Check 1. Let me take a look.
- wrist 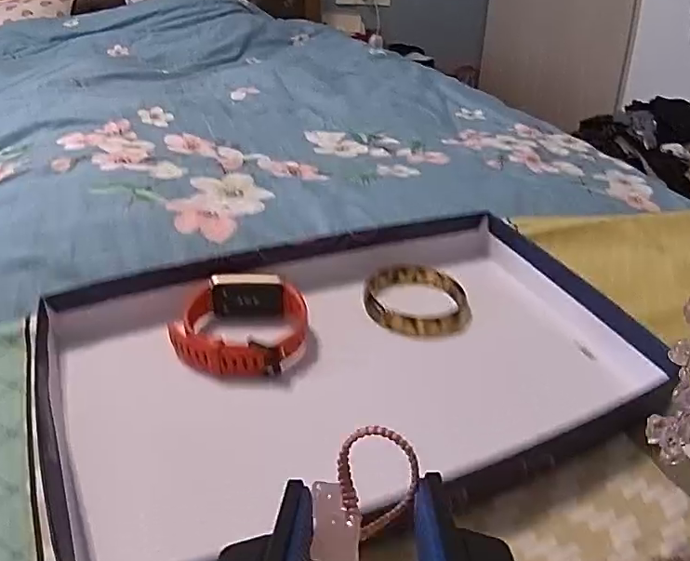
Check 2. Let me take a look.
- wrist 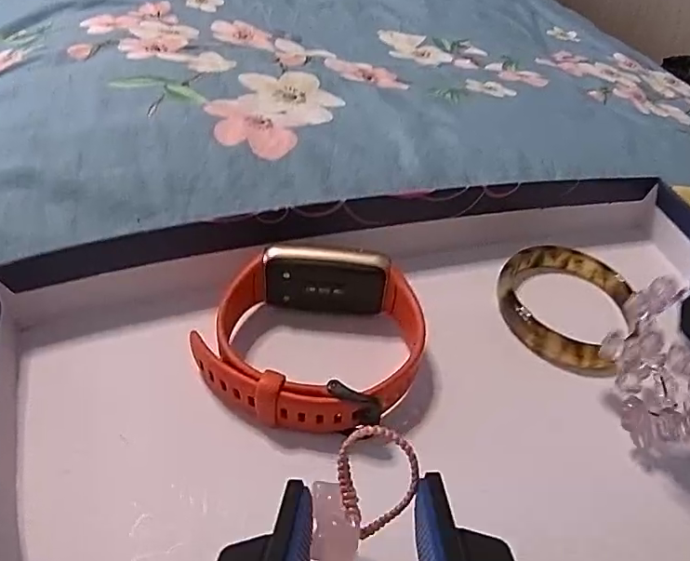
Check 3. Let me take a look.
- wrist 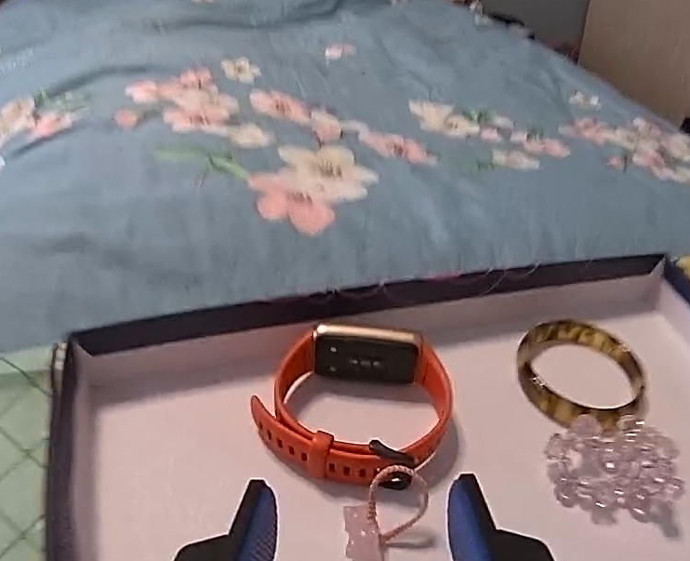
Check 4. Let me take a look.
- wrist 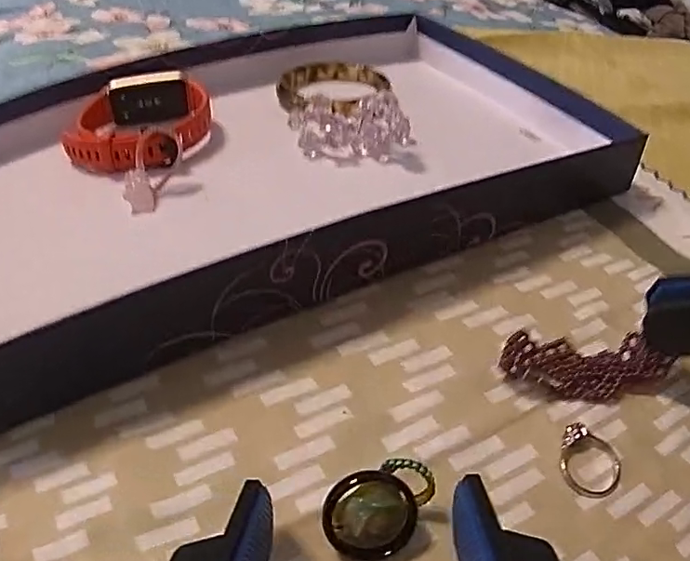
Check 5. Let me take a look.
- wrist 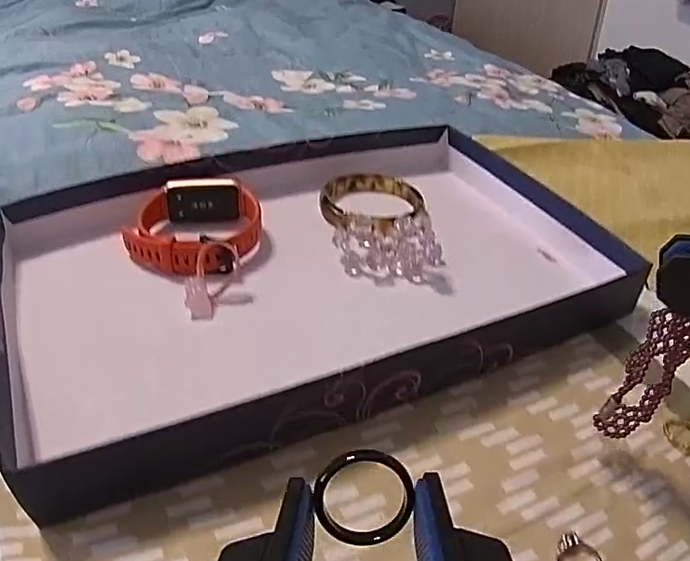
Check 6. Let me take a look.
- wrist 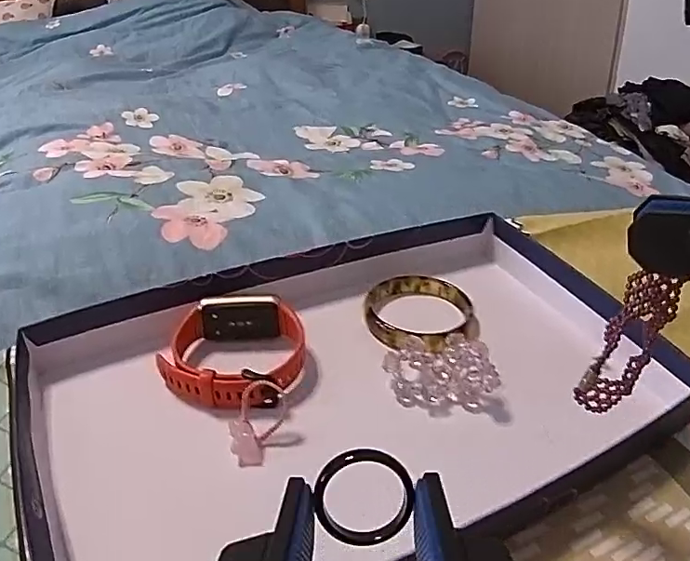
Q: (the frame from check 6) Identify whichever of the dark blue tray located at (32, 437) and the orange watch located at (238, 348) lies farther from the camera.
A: The orange watch.
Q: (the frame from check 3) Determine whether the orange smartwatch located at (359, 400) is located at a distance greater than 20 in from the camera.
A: No.
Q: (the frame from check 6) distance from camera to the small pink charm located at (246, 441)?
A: 9.1 in.
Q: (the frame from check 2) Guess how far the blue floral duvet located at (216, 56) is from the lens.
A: 20.7 in.
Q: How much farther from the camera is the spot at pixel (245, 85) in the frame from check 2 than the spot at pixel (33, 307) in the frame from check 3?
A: 4.9 in.
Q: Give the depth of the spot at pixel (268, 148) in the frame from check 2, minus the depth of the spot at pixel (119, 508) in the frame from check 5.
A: 9.2 in.
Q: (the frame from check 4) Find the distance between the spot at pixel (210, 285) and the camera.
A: 6.1 in.
